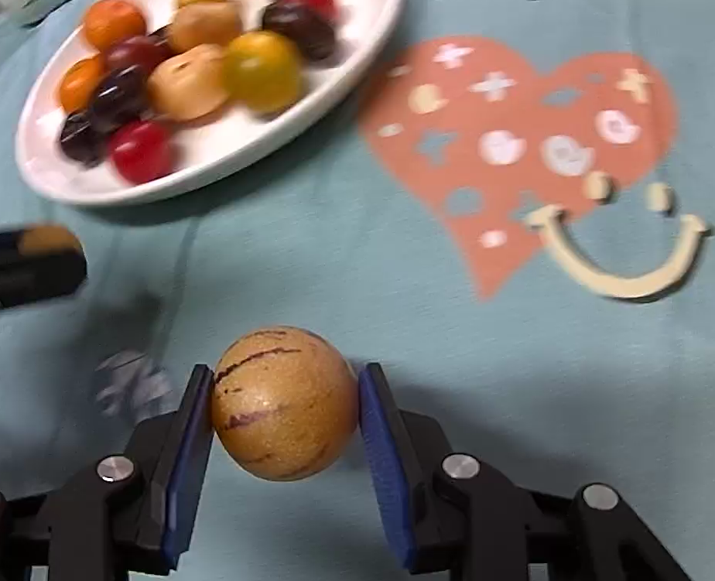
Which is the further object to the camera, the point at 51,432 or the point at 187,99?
the point at 187,99

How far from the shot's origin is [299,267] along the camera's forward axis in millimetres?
191

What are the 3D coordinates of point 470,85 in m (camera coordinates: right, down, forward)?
(0.056, -0.095, 0.206)

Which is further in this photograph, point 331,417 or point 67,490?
point 331,417

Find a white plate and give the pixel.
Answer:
[373, 8]

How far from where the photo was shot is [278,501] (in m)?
0.155

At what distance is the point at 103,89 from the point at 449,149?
165 mm

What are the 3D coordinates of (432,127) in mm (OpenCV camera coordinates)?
(35, -72, 202)

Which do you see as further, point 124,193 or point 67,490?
point 124,193

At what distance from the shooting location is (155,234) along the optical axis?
0.213 metres

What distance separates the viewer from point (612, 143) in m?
0.180

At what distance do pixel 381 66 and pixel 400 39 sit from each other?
0.082ft

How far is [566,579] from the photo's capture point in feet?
0.215

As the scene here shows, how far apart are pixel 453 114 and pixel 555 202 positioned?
6.1 cm

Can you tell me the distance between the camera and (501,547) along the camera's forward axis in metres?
0.063

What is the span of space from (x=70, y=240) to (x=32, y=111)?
185 millimetres

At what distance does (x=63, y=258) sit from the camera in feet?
0.446

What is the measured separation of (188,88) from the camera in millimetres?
210
